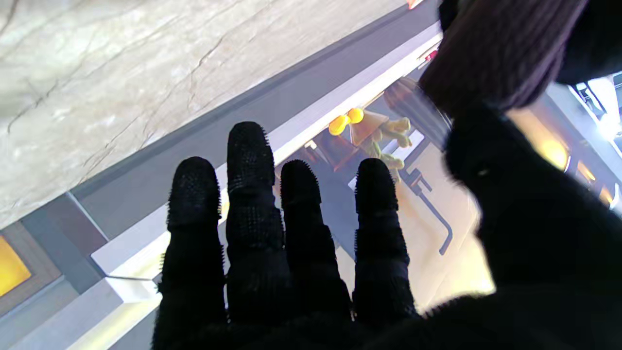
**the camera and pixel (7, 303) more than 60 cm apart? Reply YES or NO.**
NO

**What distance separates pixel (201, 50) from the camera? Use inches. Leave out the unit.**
10.3

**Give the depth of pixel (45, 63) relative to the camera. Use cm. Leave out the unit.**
15.9

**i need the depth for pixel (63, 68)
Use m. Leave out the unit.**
0.170

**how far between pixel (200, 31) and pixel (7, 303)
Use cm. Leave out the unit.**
35.1

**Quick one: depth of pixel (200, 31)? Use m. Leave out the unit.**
0.234

